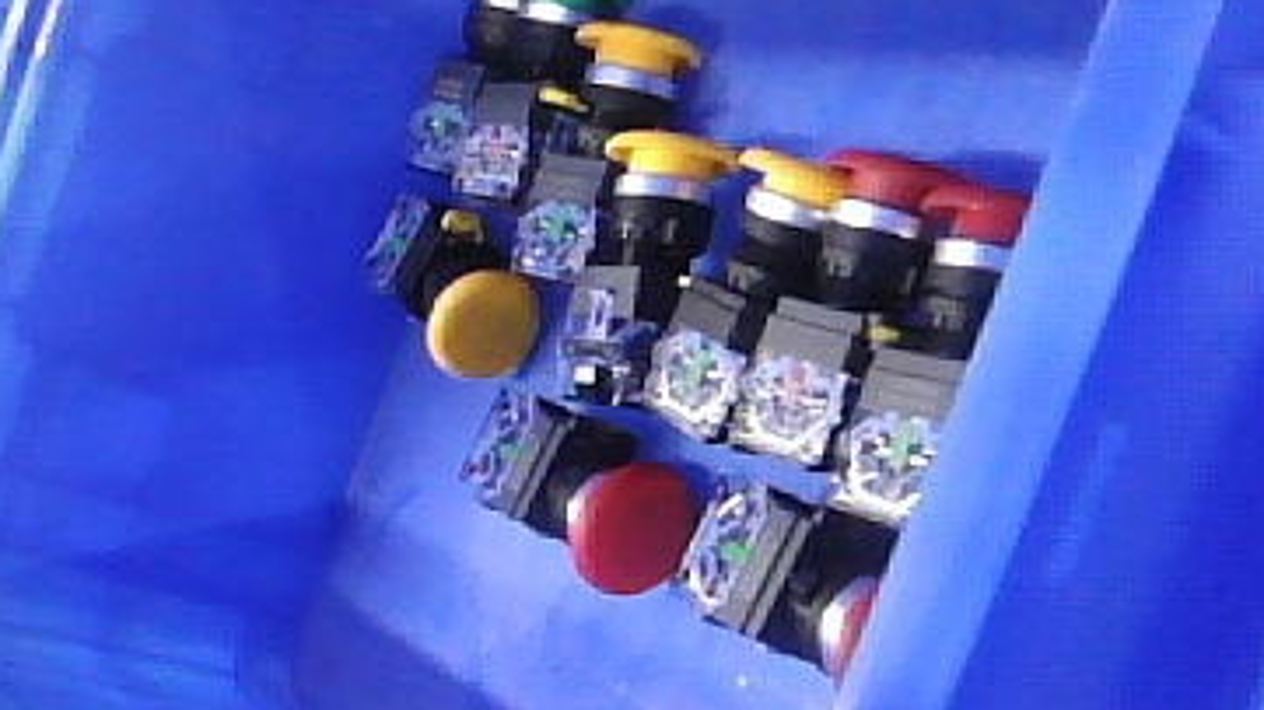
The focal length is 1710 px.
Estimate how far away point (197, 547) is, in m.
0.61
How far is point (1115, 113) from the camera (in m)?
0.19
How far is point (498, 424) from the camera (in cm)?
51.4
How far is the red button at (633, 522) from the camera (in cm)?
46.4
